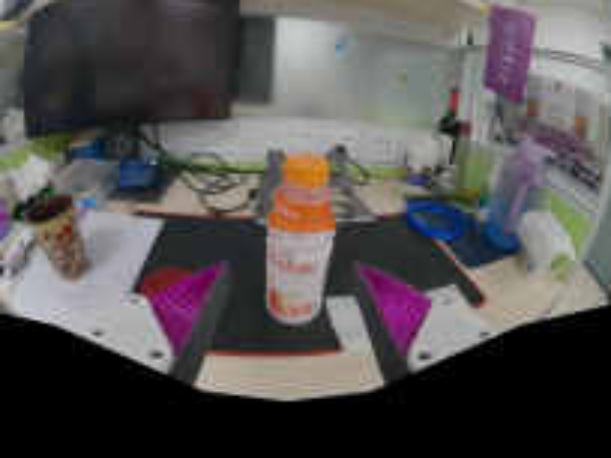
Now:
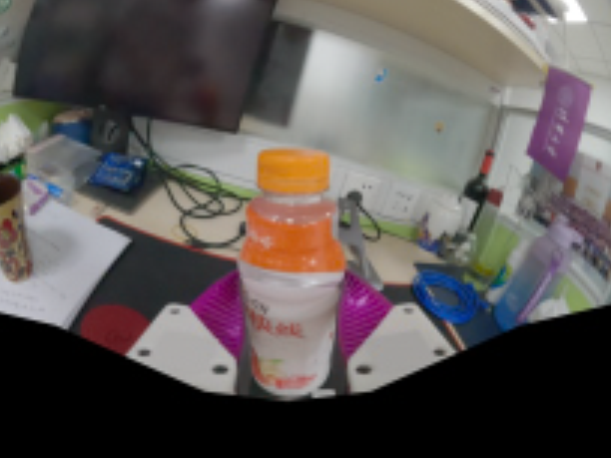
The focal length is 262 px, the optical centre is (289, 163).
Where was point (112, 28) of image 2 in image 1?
[105, 58]
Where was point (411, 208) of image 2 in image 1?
[393, 151]
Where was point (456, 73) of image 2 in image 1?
[410, 26]
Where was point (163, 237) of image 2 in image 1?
[190, 214]
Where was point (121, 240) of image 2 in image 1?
[157, 224]
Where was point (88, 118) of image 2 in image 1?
[100, 137]
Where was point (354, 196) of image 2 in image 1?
[340, 149]
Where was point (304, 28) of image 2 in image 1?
[267, 18]
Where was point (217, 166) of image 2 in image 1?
[219, 149]
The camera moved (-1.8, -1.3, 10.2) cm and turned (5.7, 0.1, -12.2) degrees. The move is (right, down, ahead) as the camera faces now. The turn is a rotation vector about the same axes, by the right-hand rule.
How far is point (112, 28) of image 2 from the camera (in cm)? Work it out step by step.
Same point in image 1: (105, 58)
Lens distortion: too large to triangulate
Estimated depth: about 34.8 cm
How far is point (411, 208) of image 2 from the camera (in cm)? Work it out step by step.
Same point in image 1: (393, 151)
Lens distortion: too large to triangulate
Estimated depth: about 59.6 cm
